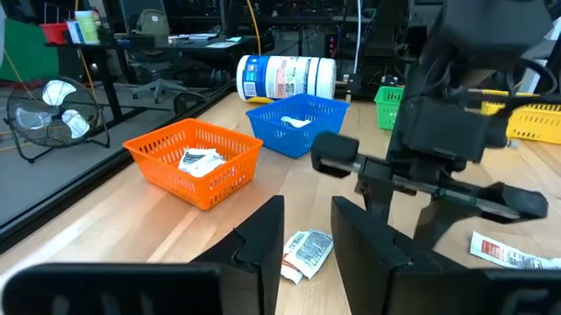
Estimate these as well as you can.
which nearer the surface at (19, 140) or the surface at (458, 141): The surface at (458, 141)
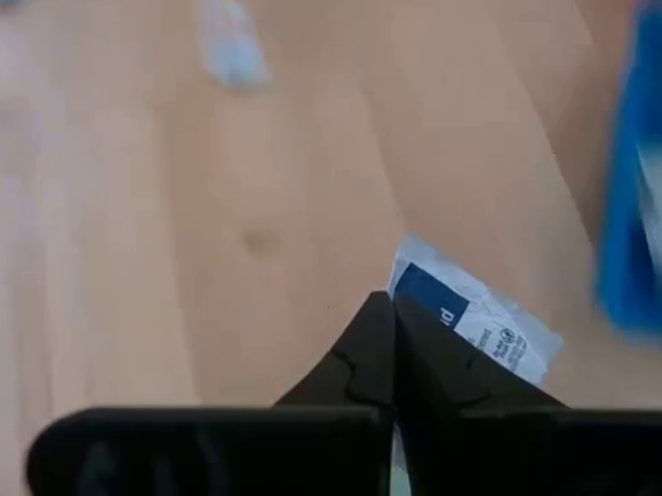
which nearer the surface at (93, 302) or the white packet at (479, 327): The white packet at (479, 327)
